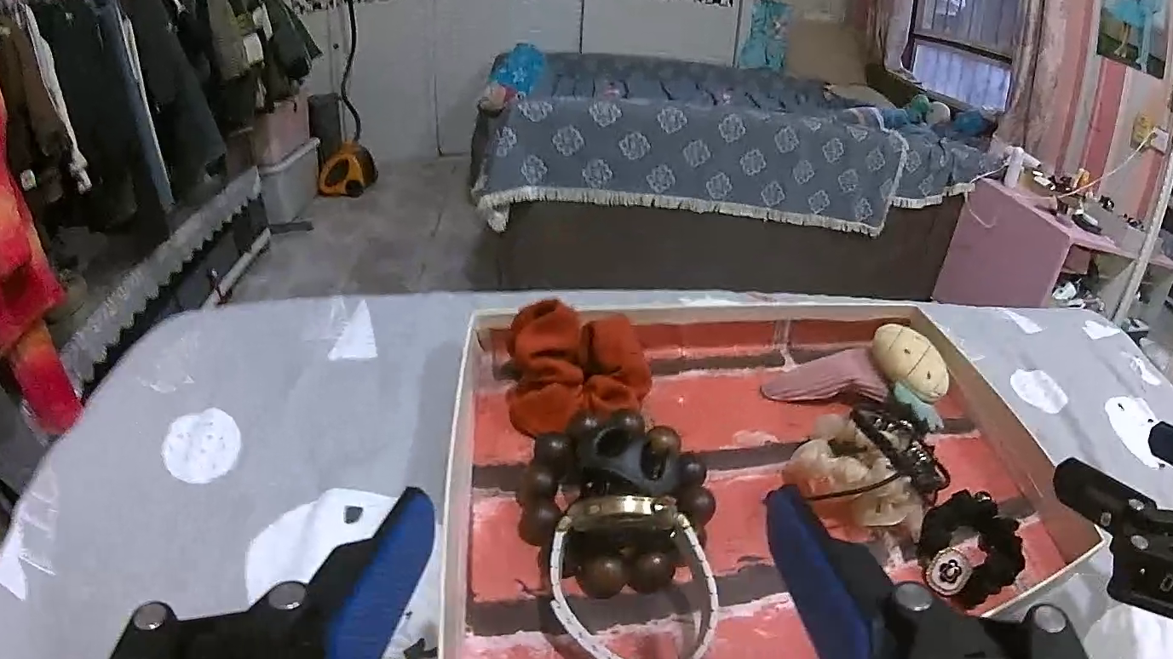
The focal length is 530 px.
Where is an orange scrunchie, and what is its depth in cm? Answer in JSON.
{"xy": [570, 367], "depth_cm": 28.4}
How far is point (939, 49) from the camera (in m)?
2.484
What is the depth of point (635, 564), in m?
0.207
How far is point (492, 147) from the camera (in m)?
1.363
